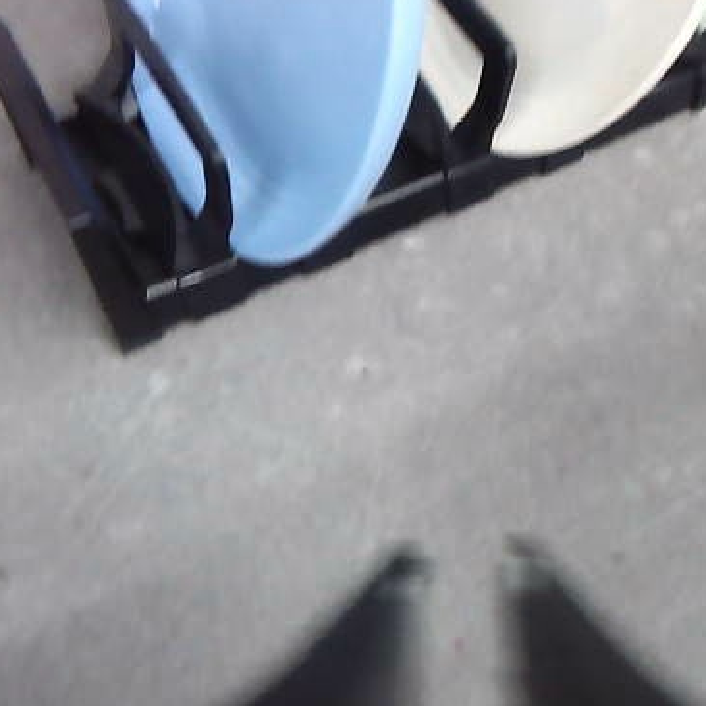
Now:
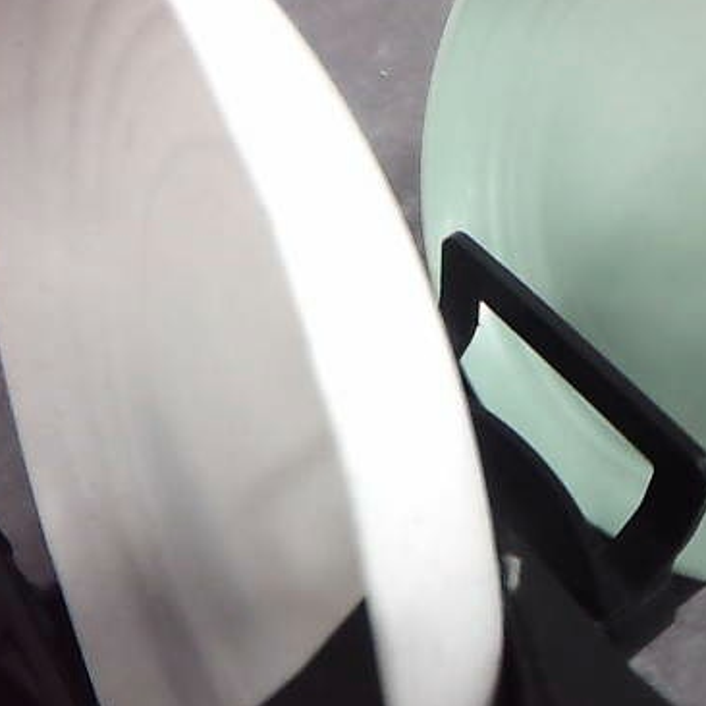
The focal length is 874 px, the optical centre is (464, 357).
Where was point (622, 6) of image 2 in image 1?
out of view
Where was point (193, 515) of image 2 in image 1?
out of view
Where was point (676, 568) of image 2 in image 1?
out of view
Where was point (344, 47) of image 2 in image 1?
out of view
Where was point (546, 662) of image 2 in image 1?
on the gripper
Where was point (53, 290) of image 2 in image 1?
out of view
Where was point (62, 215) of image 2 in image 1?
out of view
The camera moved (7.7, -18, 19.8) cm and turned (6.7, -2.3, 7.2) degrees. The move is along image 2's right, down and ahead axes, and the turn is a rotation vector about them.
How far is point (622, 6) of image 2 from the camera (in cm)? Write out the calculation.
Match in image 1: out of view, so can't triangulate
Depth ≈ 25.9 cm
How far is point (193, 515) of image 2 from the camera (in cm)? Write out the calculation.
Match in image 1: out of view, so can't triangulate
Depth ≈ 20.4 cm
